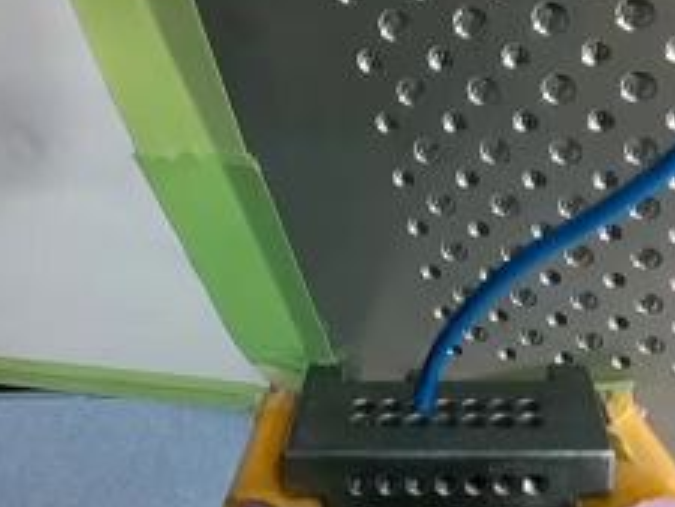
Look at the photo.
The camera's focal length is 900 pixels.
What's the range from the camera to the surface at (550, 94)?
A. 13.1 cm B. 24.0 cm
B.
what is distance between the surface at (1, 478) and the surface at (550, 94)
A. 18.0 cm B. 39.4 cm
B.
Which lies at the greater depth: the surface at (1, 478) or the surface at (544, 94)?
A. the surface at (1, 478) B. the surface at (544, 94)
A.
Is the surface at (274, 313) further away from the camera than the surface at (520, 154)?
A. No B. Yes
B.
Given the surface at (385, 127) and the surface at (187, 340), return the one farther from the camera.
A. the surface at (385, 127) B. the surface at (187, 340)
B.
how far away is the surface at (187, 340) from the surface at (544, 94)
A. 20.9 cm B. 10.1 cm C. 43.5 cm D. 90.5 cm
A.
